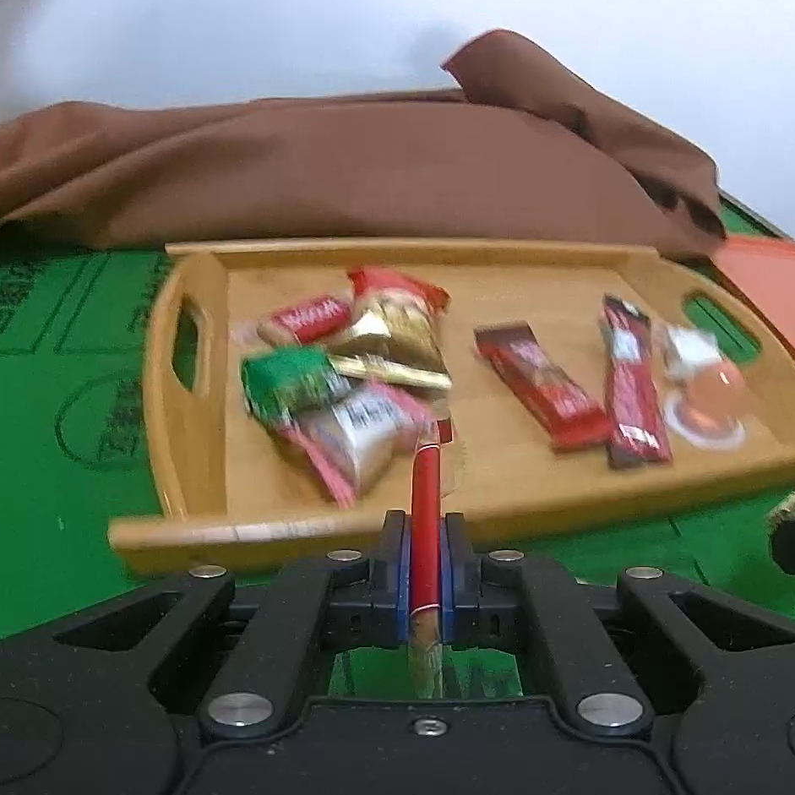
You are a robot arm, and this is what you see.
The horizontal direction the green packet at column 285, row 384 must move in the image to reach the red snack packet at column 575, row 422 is right.
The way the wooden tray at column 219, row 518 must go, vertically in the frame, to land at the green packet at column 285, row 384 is up.
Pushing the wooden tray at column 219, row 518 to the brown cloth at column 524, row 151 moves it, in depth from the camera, farther
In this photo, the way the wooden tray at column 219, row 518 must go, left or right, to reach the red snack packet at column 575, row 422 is right.
